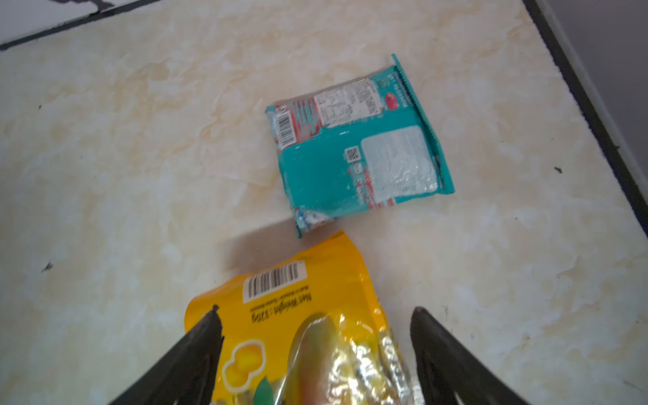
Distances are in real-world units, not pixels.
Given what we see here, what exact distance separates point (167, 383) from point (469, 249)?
0.233m

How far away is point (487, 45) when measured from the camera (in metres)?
0.244

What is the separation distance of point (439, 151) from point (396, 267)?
0.348 feet

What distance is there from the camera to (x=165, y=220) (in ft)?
0.793

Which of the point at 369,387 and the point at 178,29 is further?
the point at 178,29

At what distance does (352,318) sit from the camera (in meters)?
0.145

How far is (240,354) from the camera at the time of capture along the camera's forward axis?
146 millimetres

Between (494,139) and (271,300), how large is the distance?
0.817 ft

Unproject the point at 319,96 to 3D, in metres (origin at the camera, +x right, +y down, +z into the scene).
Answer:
(0.005, -0.091, 0.231)

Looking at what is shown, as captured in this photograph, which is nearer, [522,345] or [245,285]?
[245,285]

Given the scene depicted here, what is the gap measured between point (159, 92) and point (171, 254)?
0.593 ft

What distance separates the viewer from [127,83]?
28.1 cm

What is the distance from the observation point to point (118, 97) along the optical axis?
278 mm

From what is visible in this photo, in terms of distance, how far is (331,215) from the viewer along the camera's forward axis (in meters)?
0.209

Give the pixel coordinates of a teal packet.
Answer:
(354, 150)

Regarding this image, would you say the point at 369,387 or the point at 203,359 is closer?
the point at 203,359

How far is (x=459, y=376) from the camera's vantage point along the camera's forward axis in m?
0.064

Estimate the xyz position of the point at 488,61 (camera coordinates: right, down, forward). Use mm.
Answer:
(185, -130, 241)
